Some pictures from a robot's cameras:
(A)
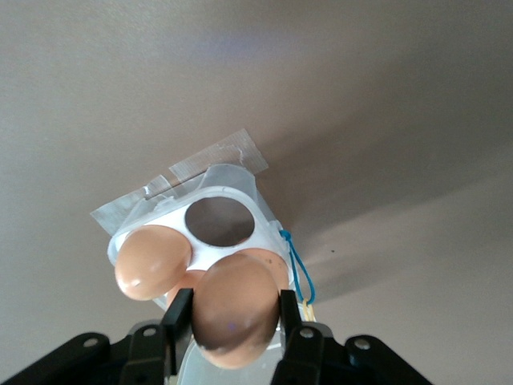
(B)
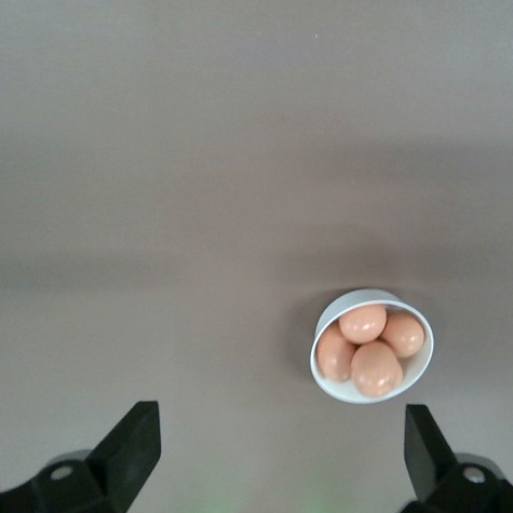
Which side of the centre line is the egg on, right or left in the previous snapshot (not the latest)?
Left
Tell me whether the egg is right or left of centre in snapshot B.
Right
